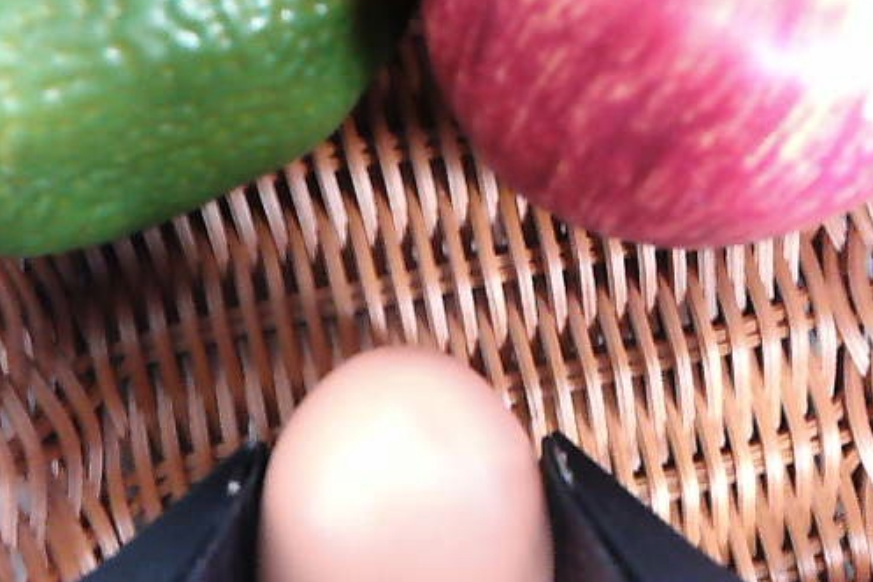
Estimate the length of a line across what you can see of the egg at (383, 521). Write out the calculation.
Actual size ~ 3.8 cm
Edges: (260, 521), (547, 521)
Size in pixels = 547 - 260 = 287 px
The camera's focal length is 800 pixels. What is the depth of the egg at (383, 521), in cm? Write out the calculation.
Depth = focal length * actual size / size in pixels = 800 * 3.8 / 287 = 10.6 cm
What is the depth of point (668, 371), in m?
0.142
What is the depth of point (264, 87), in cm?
9.8
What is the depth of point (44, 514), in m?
0.128
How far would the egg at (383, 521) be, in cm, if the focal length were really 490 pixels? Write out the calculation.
Depth = focal length * actual size / size in pixels = 490 * 3.8 / 287 = 6.5 cm
